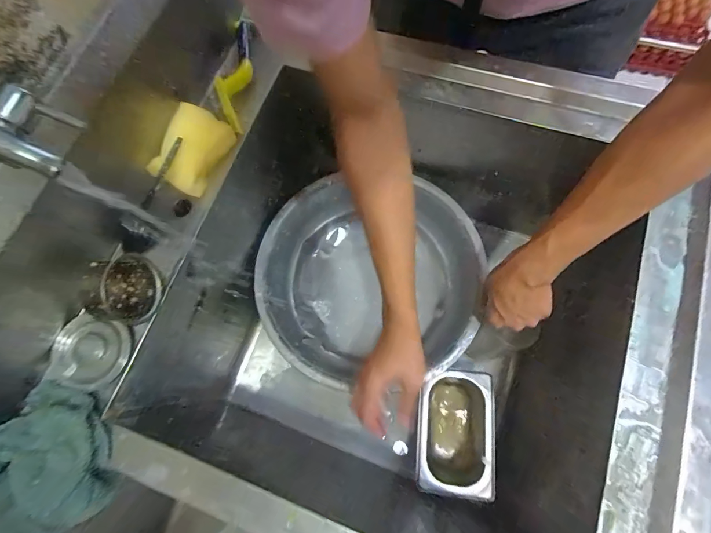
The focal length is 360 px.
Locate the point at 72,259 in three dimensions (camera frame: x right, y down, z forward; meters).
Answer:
(-0.311, -0.007, 0.391)

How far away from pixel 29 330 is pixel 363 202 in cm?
37.5

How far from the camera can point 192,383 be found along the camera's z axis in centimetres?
55.2

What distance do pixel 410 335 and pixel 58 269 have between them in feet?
1.292

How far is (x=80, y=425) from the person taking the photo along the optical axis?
360mm

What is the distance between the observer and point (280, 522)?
34.2 centimetres

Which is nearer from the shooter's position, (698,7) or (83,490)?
(83,490)

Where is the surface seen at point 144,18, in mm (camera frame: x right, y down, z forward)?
(-224, -263, 378)

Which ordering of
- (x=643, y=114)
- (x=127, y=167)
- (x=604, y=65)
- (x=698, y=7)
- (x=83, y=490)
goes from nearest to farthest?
(x=643, y=114), (x=83, y=490), (x=127, y=167), (x=604, y=65), (x=698, y=7)

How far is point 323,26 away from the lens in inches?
9.84

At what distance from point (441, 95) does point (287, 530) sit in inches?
21.19

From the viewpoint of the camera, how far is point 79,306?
41.5cm

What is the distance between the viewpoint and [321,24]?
0.249 m

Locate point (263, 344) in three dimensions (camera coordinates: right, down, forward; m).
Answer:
(-0.178, 0.152, 0.693)

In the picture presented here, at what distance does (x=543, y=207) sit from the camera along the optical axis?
61.1 centimetres

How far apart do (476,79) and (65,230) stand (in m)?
0.526

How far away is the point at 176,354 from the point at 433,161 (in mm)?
519

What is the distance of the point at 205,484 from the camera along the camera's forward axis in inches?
14.30

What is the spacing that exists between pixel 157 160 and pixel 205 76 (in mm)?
150

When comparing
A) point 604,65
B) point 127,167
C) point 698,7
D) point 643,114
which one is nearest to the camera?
point 643,114

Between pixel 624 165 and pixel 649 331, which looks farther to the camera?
pixel 649 331

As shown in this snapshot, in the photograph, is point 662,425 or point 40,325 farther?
point 40,325

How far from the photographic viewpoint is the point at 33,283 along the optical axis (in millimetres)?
358
